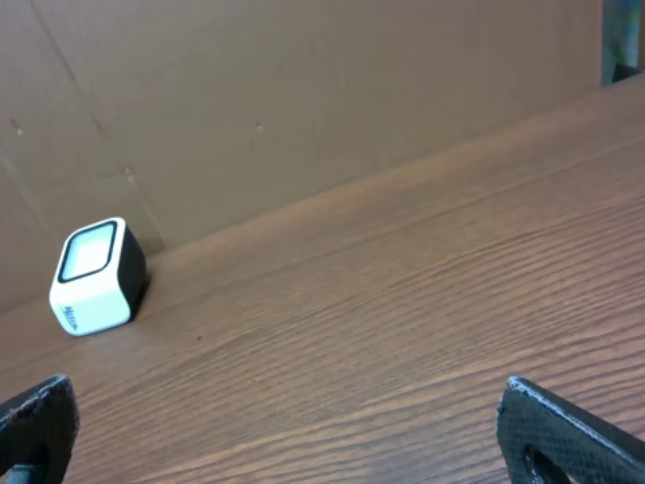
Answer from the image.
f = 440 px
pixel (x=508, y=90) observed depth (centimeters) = 62.5
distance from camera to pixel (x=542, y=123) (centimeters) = 61.1
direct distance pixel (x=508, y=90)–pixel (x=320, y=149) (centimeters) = 27.3
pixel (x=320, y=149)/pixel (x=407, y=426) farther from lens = pixel (x=320, y=149)
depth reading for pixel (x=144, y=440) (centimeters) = 33.6
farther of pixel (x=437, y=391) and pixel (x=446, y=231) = pixel (x=446, y=231)
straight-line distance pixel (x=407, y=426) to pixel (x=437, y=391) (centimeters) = 3.3
